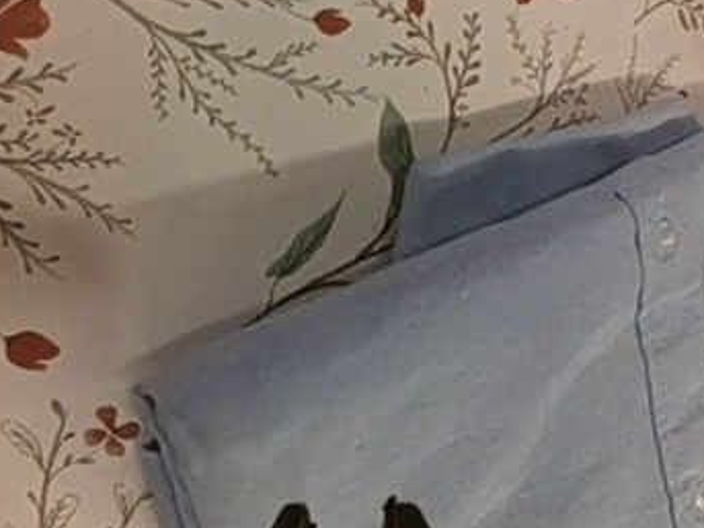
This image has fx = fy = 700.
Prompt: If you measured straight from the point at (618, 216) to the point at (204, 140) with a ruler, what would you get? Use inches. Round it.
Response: Approximately 4 inches.

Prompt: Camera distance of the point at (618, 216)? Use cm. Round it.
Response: Approximately 18 centimeters.

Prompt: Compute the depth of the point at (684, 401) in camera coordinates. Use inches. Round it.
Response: Approximately 8 inches.

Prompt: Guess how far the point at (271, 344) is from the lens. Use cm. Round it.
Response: Approximately 14 centimeters.

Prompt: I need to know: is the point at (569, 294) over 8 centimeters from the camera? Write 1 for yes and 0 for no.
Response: 1

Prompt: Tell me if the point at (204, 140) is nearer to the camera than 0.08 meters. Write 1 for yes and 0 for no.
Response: 0

